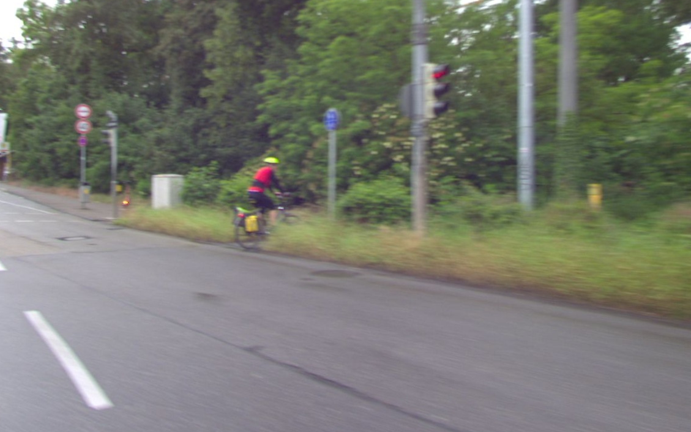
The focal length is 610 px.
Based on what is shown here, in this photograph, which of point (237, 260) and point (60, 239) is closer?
point (237, 260)

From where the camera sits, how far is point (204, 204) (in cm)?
1598

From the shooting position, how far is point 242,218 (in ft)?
39.2

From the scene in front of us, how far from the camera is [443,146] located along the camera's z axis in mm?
16694

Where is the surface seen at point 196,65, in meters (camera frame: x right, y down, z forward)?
(-7.83, -7.70, 31.21)

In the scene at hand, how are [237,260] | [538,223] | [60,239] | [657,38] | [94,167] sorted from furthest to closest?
[657,38]
[94,167]
[60,239]
[237,260]
[538,223]

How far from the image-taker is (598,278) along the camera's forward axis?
733 cm

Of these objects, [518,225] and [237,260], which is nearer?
[518,225]

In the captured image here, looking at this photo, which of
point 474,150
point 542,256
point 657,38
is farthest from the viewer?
point 657,38

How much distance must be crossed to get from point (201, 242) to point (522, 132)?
9.88 meters

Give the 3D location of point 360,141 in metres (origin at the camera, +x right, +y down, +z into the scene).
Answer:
(0.45, -2.30, 19.13)

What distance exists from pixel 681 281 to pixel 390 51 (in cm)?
1593

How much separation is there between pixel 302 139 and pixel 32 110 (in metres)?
39.1

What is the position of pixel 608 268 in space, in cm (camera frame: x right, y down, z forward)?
(294, 56, 726)

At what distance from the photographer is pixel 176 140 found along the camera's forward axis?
29.0m

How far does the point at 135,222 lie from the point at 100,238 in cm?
369

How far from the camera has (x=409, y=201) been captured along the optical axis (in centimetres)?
1116

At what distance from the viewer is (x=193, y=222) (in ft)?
46.6

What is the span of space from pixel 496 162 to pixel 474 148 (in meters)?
1.11

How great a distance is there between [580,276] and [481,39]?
41.9 feet

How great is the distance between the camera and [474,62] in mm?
17344

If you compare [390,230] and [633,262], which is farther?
[390,230]

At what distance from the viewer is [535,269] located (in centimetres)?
797
